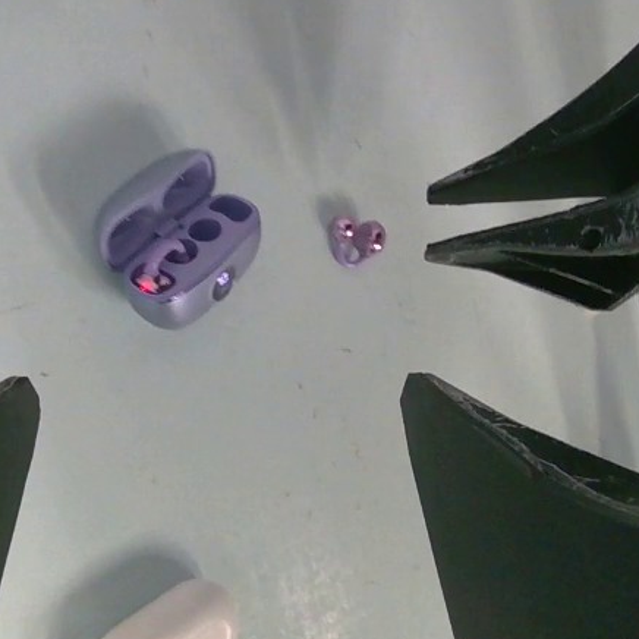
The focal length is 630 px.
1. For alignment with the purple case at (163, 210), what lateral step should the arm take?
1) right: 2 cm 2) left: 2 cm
2
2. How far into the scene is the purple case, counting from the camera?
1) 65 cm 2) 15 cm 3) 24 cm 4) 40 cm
3
